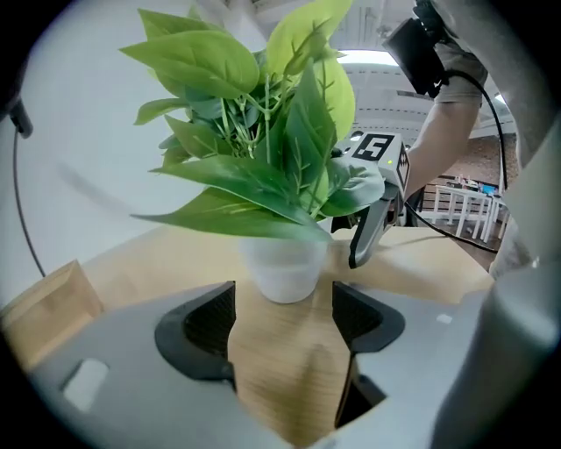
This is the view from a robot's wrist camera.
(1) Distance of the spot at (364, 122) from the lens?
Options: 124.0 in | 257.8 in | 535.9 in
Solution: 124.0 in
